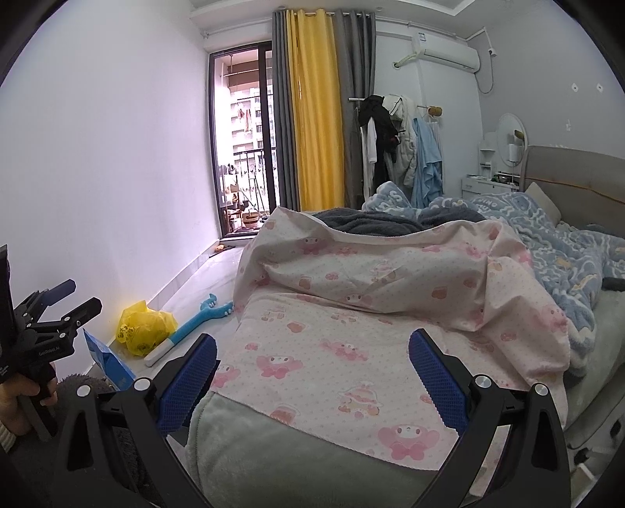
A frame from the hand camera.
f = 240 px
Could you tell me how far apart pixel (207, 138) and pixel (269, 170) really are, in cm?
77 centimeters
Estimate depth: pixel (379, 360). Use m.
0.33 meters
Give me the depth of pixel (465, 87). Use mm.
1722 millimeters
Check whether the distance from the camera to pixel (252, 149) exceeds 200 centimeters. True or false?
true
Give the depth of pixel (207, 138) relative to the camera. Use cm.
210 centimeters
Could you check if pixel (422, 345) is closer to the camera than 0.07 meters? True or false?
false
